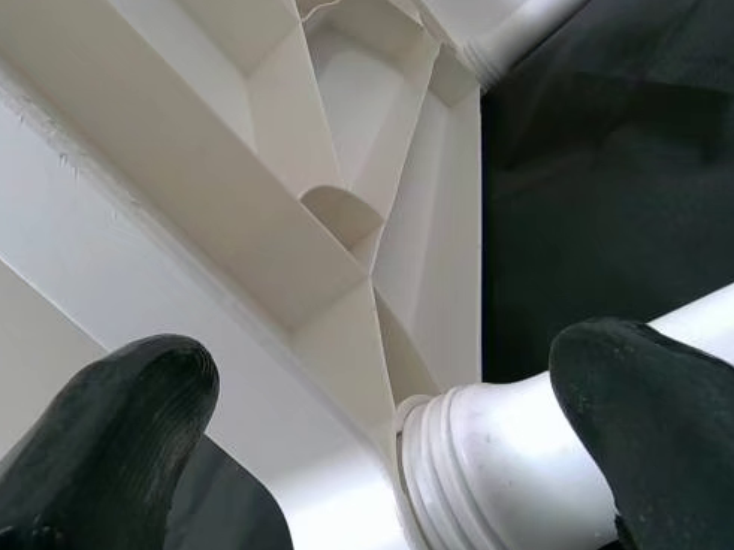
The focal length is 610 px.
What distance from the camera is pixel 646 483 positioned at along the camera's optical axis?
7.9 cm

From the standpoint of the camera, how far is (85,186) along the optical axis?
12.2 centimetres

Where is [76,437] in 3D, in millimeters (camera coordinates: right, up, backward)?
(-32, -18, -63)

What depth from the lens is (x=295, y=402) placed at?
141mm

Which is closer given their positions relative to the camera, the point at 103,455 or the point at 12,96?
the point at 103,455

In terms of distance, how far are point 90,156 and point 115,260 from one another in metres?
0.022

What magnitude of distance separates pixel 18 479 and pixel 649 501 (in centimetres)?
7.5

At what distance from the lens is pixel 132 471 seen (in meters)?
0.068

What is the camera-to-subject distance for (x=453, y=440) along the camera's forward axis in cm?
13.3

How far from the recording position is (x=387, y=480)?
0.138 meters

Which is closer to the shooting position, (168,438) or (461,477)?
(168,438)

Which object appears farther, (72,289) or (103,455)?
(72,289)

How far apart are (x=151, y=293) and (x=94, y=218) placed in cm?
2.0

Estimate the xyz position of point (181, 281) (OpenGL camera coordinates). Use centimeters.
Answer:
(-4.0, -0.1, -12.7)

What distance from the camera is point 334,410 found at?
14.2 cm

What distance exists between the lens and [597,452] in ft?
0.300

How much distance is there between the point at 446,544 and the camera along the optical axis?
0.129 m

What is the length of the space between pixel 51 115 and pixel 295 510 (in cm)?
11.3

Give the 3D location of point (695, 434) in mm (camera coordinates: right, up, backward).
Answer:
(37, -18, -69)

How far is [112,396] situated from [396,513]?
0.083 meters

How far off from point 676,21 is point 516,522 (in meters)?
0.272
